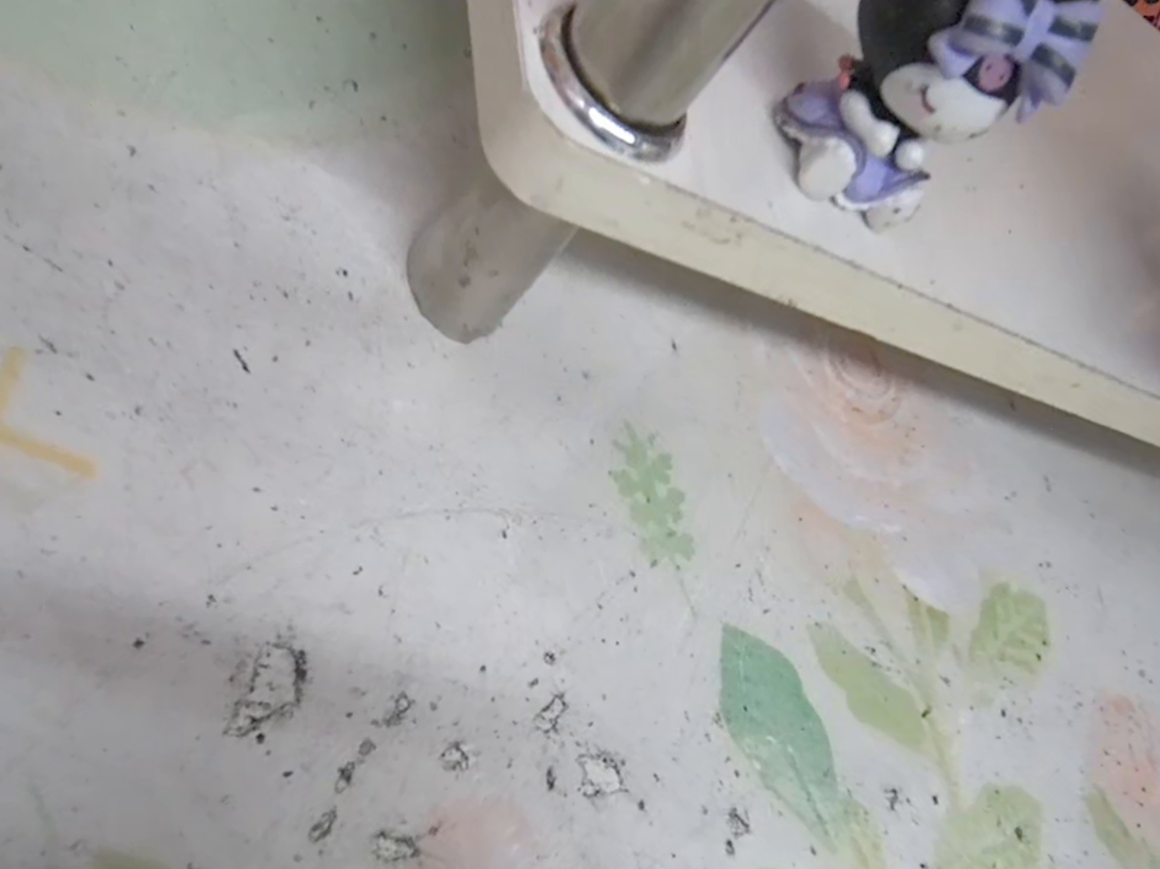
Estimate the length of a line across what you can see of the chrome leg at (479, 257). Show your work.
Physical span ≈ 2.4 cm
Edge pixels: (431, 220), (525, 293)
Span in the image = √((525 − 431)² + (293 − 220)²) = 119 px
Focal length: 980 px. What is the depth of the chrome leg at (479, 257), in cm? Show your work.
Depth = focal length × physical span / span in the image = 980 × 2.4 / 119 = 19.8 cm
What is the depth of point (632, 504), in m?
0.235
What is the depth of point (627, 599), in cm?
22.4
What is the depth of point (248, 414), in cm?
18.6
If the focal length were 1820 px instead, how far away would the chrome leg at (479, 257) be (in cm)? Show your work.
Depth = focal length × physical span / span in the image = 1820 × 2.4 / 119 = 36.7 cm
